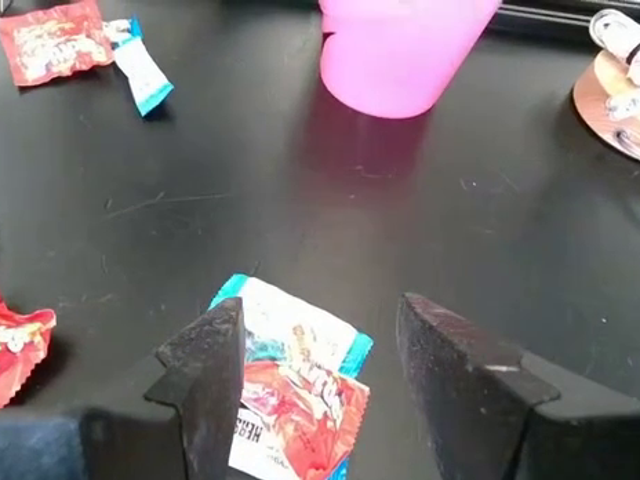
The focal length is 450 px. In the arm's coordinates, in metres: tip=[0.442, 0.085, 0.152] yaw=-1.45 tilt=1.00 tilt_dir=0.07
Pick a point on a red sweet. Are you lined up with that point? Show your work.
Red sweet: pixel (309, 400)
Spot straight below the gripper: (273, 450)
Offset right in the image ≈ 0.015 m
Offset up in the image ≈ 0.018 m
Image right, in the arm's axes = (cos(yaw), sin(yaw)) = (cos(-1.45), sin(-1.45)) = (0.121, -0.993)
Image up, in the arm's axes = (-sin(yaw), cos(yaw)) = (0.993, 0.121)
Move = offset right · image right + offset up · image up = 0.015 · (0.121, -0.993) + 0.018 · (0.993, 0.121) = (0.020, -0.013) m
Target = tip + move = (0.442, 0.085) + (0.020, -0.013) = (0.462, 0.072) m
Length of the move = √(0.020² + (-0.013)²) = 0.024 m
Lined up (within 0.02 m)? 0.024 ≥ 0.02, so no
